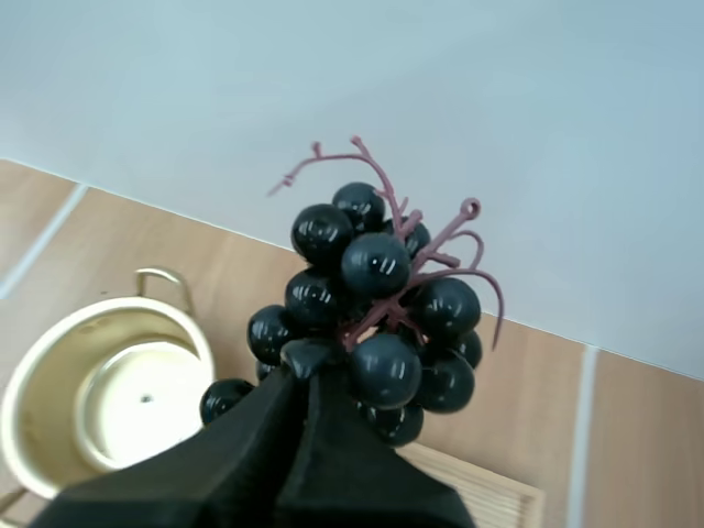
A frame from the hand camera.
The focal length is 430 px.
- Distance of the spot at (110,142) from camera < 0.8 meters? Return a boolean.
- True
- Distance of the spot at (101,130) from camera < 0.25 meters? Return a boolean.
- False
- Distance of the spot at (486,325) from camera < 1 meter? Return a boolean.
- True
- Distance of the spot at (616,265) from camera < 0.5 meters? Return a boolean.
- True
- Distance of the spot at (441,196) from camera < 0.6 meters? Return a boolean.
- True
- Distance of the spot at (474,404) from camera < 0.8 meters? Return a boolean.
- True
